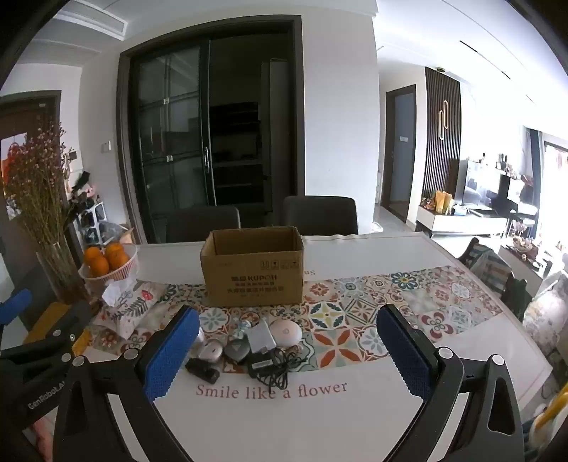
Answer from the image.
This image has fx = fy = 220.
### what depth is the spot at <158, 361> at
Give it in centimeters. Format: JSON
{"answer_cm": 6.6}

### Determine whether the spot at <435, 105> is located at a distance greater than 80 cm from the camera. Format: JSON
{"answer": true}

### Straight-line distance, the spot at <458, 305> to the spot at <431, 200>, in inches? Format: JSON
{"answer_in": 97.4}

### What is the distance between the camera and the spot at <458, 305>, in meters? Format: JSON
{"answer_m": 0.469}

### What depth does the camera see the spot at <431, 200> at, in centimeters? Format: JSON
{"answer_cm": 236.9}

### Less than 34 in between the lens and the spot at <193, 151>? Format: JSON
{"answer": false}

